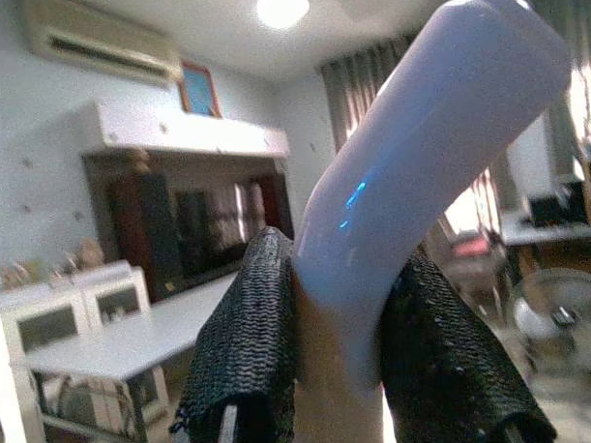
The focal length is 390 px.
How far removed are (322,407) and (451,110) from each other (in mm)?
64

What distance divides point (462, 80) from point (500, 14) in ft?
0.039

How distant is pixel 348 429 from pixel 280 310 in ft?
0.117

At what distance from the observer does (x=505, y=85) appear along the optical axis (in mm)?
64

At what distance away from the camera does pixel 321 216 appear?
2.86 inches

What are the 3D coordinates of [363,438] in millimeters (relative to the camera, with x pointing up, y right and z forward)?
(-48, 15, 87)

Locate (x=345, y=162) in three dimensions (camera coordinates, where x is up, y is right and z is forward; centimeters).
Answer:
(1.1, 0.9, 7.4)

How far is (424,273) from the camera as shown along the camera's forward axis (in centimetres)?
7.4

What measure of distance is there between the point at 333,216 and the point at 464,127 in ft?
0.088

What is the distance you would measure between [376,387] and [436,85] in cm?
6.0

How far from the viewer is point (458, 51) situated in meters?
0.064

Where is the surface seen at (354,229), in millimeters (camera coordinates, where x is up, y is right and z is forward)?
(-1, 10, 69)

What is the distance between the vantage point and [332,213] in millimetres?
71

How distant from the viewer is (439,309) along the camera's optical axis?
65 millimetres

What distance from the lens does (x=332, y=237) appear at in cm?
7.1

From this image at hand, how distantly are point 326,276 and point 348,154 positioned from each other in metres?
0.024

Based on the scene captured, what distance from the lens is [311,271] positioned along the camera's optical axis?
2.93 inches

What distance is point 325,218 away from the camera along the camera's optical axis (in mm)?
72
